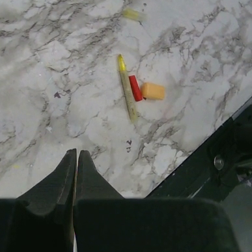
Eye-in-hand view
The stubby red cap located at (135, 88) has a depth from the camera of 40 centimetres.
